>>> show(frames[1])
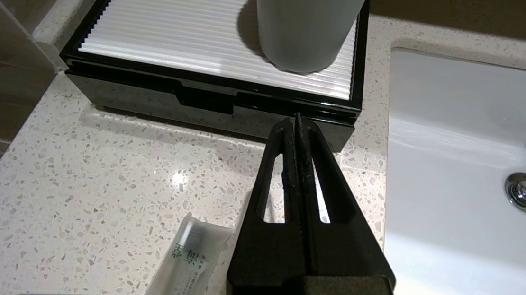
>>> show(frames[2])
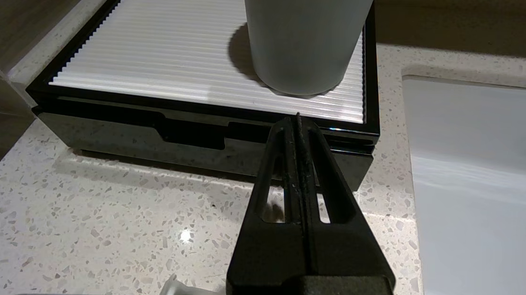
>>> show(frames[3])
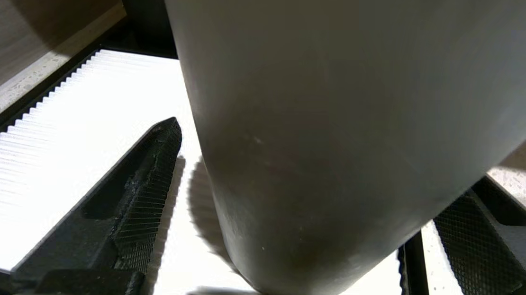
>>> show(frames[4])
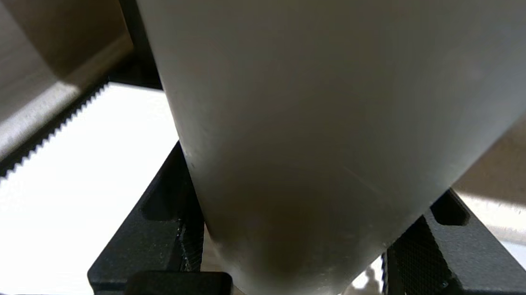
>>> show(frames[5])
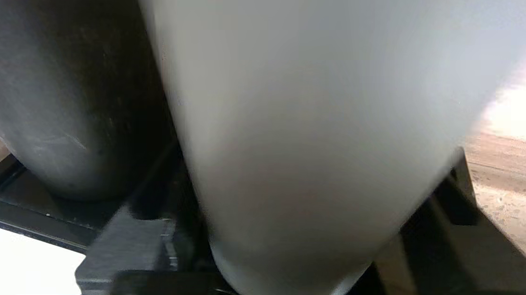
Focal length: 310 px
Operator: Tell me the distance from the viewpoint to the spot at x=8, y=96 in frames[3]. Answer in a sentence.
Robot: The scene depth at the spot at x=8, y=96 in frames[3] is 21.2 centimeters.
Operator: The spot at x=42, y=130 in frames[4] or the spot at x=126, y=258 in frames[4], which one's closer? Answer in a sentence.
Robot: Of the two, the spot at x=126, y=258 in frames[4] and the spot at x=42, y=130 in frames[4], the one nearest the camera is the spot at x=126, y=258 in frames[4].
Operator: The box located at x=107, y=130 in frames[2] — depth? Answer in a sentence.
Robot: By my estimate, the box located at x=107, y=130 in frames[2] is 19.7 centimeters from the camera.
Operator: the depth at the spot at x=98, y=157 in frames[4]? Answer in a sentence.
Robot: The spot at x=98, y=157 in frames[4] appears at a camera distance of 17.3 centimeters.
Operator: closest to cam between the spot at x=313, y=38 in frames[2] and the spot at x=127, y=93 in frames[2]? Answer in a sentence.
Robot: When the spot at x=313, y=38 in frames[2] and the spot at x=127, y=93 in frames[2] are compared by distance to the camera, the closer is the spot at x=313, y=38 in frames[2].
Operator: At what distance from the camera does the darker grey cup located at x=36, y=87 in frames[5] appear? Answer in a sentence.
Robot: The scene depth at the darker grey cup located at x=36, y=87 in frames[5] is 9.1 centimeters.
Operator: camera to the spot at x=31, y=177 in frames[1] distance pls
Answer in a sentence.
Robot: Looking through the camera, the spot at x=31, y=177 in frames[1] is about 24.6 centimeters away.
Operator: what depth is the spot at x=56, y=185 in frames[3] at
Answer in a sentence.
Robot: The camera's distance to the spot at x=56, y=185 in frames[3] comes out to 13.4 centimeters.
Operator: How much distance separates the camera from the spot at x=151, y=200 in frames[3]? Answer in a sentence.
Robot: Measured from the camera, the spot at x=151, y=200 in frames[3] is 10.0 centimeters away.
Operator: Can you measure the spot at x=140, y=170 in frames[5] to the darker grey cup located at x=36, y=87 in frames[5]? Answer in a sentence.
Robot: Between the spot at x=140, y=170 in frames[5] and the darker grey cup located at x=36, y=87 in frames[5], the distance is 5.3 centimeters.
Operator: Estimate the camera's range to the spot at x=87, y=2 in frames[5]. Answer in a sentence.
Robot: Measured from the camera, the spot at x=87, y=2 in frames[5] is 8.2 centimeters away.
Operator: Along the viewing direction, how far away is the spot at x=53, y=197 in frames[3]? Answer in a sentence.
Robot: The estimated depth of the spot at x=53, y=197 in frames[3] from the camera is 13.0 centimeters.
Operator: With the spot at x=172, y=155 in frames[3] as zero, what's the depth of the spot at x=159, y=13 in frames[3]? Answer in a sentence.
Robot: The difference in camera distance, the spot at x=159, y=13 in frames[3] minus the spot at x=172, y=155 in frames[3], is 8.7 centimeters.
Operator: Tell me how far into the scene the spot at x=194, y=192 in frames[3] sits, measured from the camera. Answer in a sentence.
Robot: Measured from the camera, the spot at x=194, y=192 in frames[3] is 13.4 centimeters away.
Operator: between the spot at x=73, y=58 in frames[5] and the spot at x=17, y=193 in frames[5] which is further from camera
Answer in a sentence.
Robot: For the spot at x=73, y=58 in frames[5] versus the spot at x=17, y=193 in frames[5], the deeper object is the spot at x=17, y=193 in frames[5].
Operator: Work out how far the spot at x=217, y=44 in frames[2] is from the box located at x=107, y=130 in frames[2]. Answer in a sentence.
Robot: The estimated distance from the box located at x=107, y=130 in frames[2] to the spot at x=217, y=44 in frames[2] is 9.2 centimeters.
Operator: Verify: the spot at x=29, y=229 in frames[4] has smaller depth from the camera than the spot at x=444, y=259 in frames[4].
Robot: No.
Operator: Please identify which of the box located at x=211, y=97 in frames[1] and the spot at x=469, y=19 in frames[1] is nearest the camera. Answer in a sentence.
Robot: Depth-wise, of the box located at x=211, y=97 in frames[1] and the spot at x=469, y=19 in frames[1], the nearer is the box located at x=211, y=97 in frames[1].
